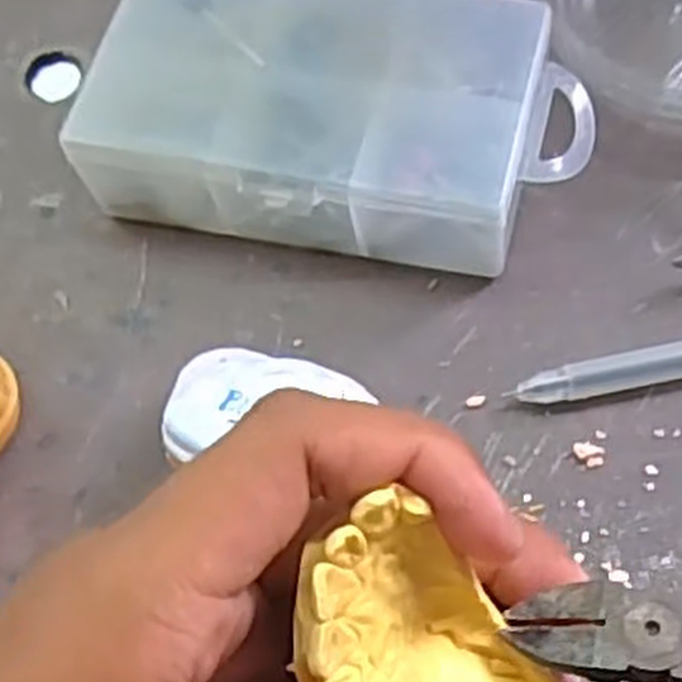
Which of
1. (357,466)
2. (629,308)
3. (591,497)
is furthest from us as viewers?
(629,308)

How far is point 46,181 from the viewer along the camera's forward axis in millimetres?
316

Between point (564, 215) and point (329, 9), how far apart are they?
8.5cm

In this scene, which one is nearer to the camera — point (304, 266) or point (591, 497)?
point (591, 497)

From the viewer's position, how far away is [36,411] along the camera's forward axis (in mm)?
280

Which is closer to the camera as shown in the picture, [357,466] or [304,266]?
[357,466]

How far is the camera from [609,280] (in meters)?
0.274

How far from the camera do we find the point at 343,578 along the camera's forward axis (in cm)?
15.8

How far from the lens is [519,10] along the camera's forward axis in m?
0.283

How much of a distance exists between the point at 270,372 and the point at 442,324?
0.050 meters

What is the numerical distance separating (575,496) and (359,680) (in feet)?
0.340

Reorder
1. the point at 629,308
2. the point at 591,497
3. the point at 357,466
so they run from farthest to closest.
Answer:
the point at 629,308 → the point at 591,497 → the point at 357,466

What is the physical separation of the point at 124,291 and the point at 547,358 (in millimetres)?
118

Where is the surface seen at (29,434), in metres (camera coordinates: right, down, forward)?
(-0.080, 0.025, 0.277)

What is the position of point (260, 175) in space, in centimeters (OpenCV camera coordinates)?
(-1.9, -4.1, 26.9)

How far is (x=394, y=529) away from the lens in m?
0.163

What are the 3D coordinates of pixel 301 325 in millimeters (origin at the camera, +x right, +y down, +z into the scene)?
(-10, -4, 281)

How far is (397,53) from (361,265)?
5.7cm

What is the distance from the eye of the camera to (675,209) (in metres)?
0.282

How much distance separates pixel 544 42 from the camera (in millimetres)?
277

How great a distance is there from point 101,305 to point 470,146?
0.109 metres

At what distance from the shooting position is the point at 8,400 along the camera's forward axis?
0.271m

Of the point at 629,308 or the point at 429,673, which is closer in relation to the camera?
the point at 429,673
